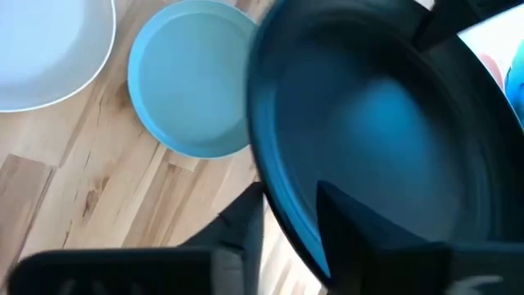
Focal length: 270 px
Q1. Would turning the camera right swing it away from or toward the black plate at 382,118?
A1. toward

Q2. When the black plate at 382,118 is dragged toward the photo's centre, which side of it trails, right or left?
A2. right

